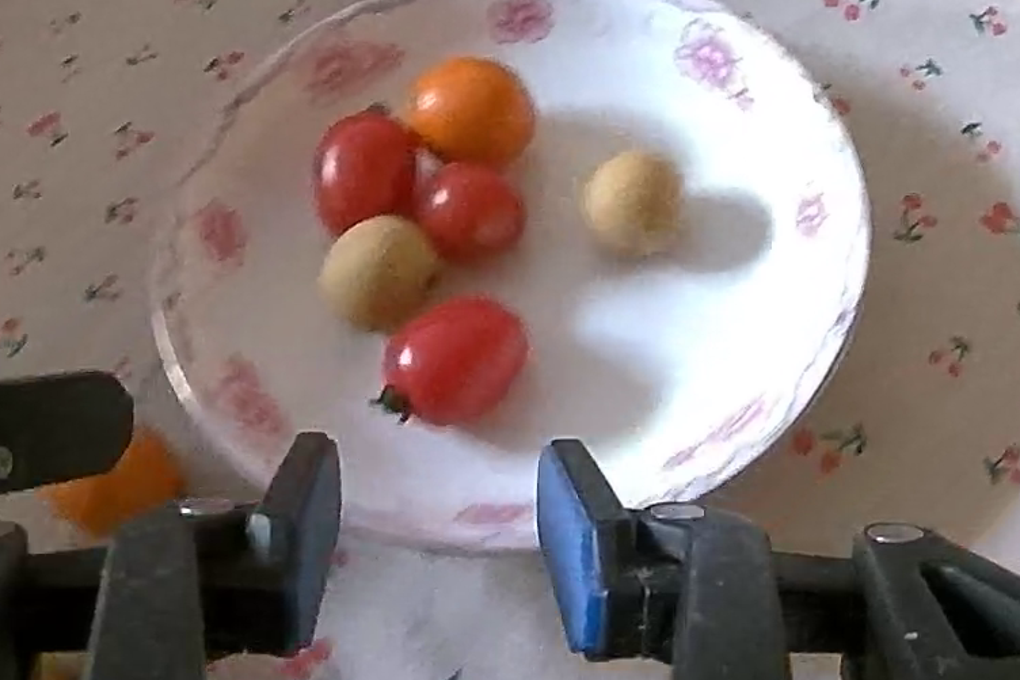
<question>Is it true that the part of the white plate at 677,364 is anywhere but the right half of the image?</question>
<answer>no</answer>
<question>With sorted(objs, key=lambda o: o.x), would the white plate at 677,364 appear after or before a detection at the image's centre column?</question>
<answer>after</answer>
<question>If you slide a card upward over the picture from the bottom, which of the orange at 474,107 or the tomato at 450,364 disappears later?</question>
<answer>the orange</answer>
